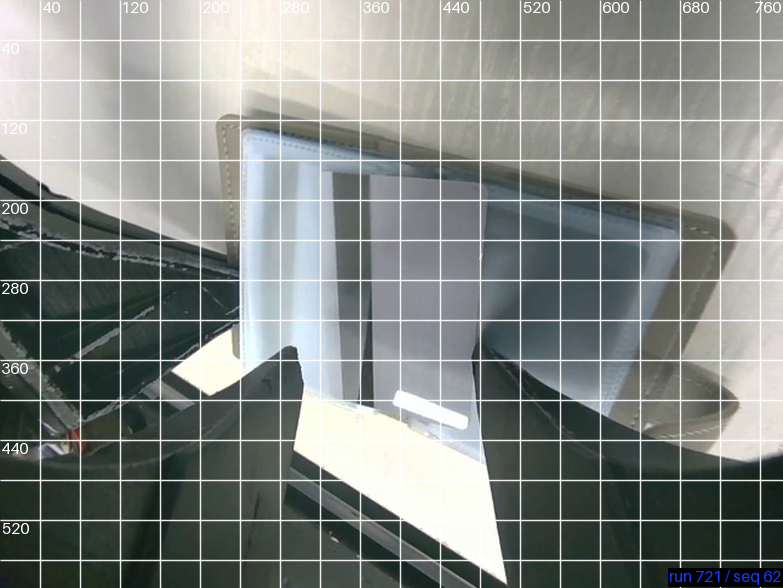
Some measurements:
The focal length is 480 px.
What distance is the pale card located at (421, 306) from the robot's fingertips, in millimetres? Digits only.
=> 22
